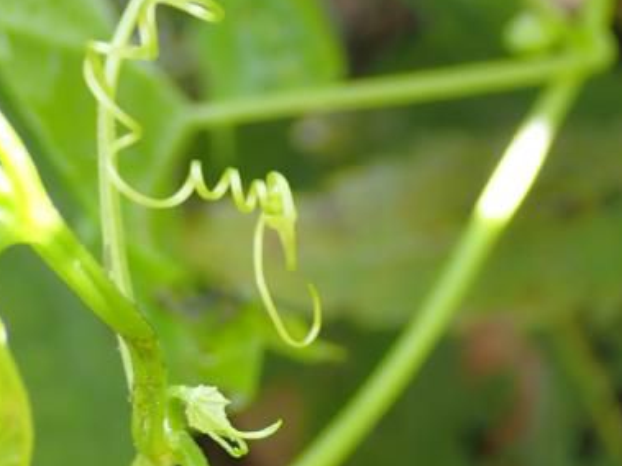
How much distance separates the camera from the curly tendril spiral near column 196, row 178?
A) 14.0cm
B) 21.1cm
B
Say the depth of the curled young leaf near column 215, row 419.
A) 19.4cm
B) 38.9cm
A
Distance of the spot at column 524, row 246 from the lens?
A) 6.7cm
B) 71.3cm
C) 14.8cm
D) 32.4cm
D
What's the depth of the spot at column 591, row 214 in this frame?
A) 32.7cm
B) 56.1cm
A
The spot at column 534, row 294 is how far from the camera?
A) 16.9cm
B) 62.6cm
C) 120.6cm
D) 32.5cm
D
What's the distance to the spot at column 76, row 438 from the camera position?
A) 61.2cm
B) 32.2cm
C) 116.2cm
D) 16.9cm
B
